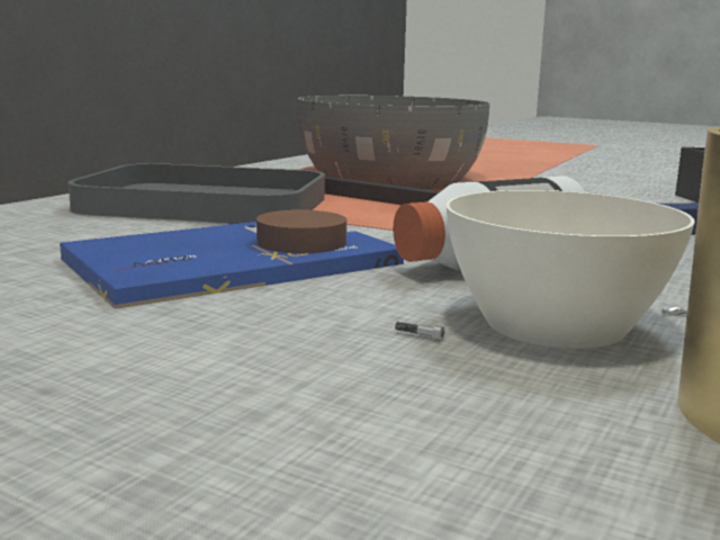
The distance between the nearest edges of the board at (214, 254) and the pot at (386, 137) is 15.6 cm.
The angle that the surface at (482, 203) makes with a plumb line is 7°.
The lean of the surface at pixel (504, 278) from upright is 21°.
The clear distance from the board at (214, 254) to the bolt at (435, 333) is 8.6 cm.
